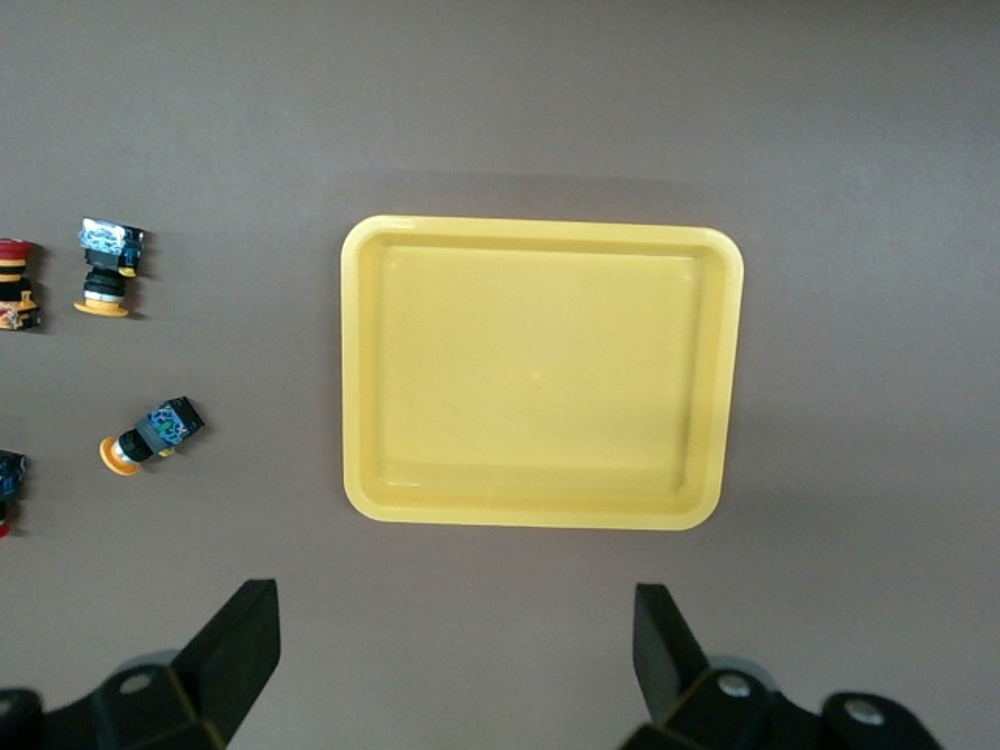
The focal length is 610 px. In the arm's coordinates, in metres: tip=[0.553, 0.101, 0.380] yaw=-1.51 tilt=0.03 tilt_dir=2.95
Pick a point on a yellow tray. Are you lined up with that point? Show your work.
Yellow tray: pixel (539, 366)
Where the gripper would land: (491, 380)
Error right in the image: about 0.043 m
Error up in the image: about 0.011 m
Image right, in the arm's axes = (cos(yaw), sin(yaw)) = (cos(-1.51), sin(-1.51)) = (0.061, -0.998)
Image up, in the arm's axes = (-sin(yaw), cos(yaw)) = (0.998, 0.061)
Move = error right * image right + error up * image up = 0.043 * (0.061, -0.998) + 0.011 * (0.998, 0.061) = (0.014, -0.042) m
New position = tip + move = (0.553, 0.101) + (0.014, -0.042) = (0.567, 0.059) m
Length of the move = sqrt(0.014^2 + (-0.042)^2) = 0.044 m
Lined up (within 0.02 m)? 0.044 >= 0.02, so no
